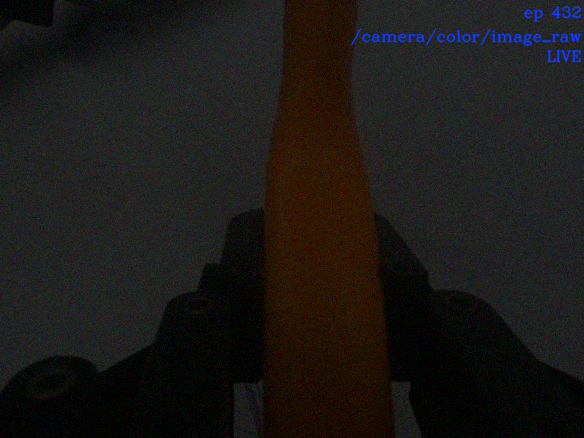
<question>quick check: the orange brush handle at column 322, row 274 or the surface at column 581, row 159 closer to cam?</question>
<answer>The orange brush handle at column 322, row 274</answer>
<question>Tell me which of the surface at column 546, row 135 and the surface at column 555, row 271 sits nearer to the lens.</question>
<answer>The surface at column 555, row 271</answer>
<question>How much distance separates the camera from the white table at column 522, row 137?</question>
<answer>~189 millimeters</answer>
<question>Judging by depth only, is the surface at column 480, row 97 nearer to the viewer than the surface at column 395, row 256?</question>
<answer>No</answer>
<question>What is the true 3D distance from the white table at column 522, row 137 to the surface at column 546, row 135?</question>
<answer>~9 millimeters</answer>
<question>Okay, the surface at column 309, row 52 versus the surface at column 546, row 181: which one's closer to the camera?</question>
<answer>The surface at column 309, row 52</answer>
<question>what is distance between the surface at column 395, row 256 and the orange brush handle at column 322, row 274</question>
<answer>~18 millimeters</answer>
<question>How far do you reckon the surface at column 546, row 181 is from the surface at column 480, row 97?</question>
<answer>~55 millimeters</answer>
